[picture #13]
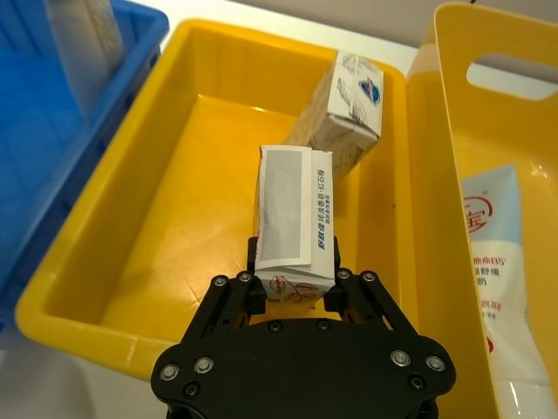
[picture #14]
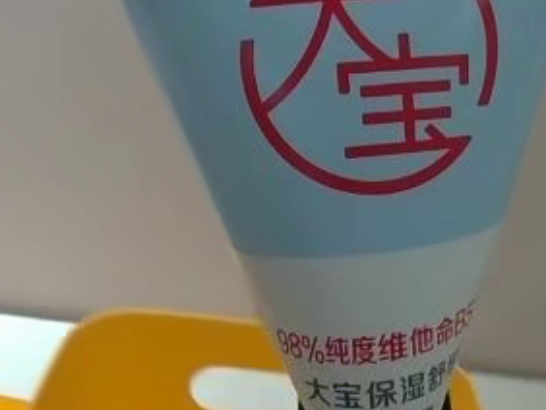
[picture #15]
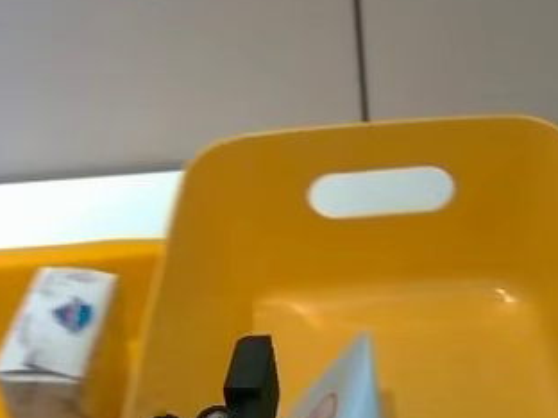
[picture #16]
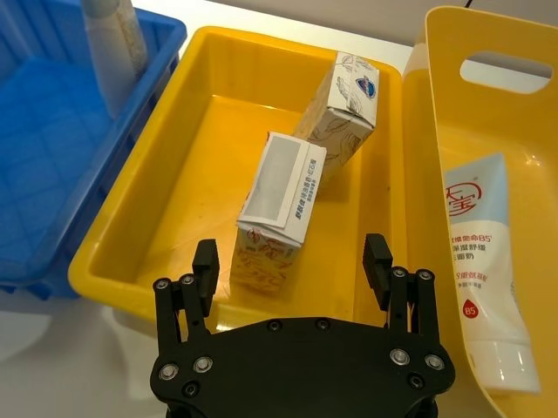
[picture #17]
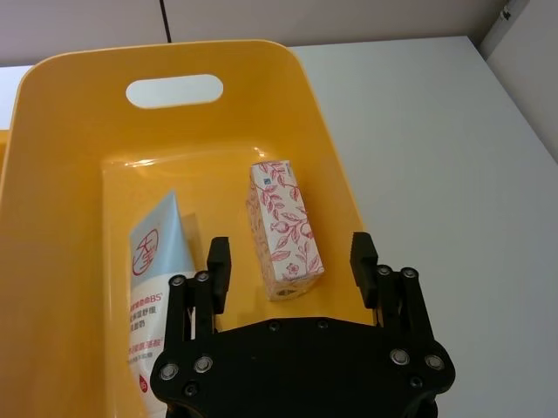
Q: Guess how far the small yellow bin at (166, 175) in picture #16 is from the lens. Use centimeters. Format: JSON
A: {"result_cm": 25.5}
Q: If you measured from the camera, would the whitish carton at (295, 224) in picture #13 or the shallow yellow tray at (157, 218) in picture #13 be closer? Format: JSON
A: {"result": "whitish carton"}
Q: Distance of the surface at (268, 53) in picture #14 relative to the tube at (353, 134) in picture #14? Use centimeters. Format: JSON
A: {"result_cm": 1.7}
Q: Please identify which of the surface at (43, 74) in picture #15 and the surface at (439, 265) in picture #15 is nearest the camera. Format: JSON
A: {"result": "surface at (439, 265) in picture #15"}
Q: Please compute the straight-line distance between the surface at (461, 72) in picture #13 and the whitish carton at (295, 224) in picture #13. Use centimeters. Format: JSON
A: {"result_cm": 24.3}
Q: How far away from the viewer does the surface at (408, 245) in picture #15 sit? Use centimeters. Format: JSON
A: {"result_cm": 42.6}
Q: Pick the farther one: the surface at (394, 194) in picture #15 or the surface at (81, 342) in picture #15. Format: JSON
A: {"result": "surface at (394, 194) in picture #15"}
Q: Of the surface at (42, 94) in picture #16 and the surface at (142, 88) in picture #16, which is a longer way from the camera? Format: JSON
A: {"result": "surface at (42, 94) in picture #16"}
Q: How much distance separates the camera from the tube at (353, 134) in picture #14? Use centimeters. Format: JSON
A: {"result_cm": 11.3}
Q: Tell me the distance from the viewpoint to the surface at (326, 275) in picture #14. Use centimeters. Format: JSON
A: {"result_cm": 12.0}
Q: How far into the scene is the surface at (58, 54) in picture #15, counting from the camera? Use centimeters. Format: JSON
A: {"result_cm": 50.0}
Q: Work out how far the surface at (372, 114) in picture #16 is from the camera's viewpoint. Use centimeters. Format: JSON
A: {"result_cm": 21.7}
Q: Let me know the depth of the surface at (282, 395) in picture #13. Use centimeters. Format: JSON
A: {"result_cm": 9.5}
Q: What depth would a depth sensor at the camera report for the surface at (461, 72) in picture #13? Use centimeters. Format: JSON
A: {"result_cm": 29.3}
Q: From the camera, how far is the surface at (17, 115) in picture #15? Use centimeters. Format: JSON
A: {"result_cm": 53.6}
